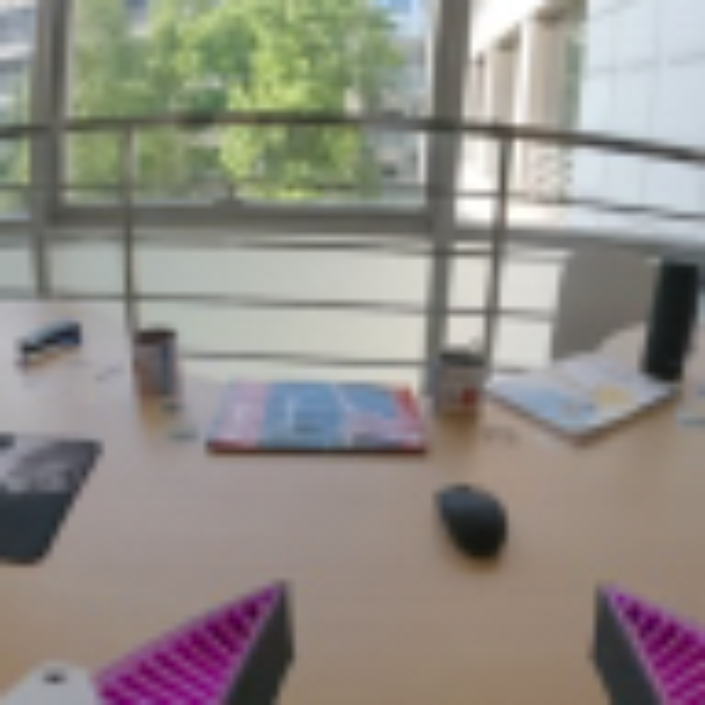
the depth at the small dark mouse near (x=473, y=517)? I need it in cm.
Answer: Depth: 60.7 centimeters.
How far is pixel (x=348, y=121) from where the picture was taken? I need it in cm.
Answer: That's 201.7 centimeters.
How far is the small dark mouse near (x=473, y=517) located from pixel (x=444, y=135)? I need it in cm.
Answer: Roughly 171.7 centimeters in a straight line.
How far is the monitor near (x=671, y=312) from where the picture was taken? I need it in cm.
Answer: It's roughly 99.0 centimeters from the lens.
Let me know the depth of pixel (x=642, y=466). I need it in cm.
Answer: 75.0 centimeters.
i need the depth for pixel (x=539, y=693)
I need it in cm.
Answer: Looks like 42.7 centimeters.
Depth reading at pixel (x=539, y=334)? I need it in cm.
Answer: 224.1 centimeters or so.
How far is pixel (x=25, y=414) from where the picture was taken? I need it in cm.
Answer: Its depth is about 84.2 centimeters.
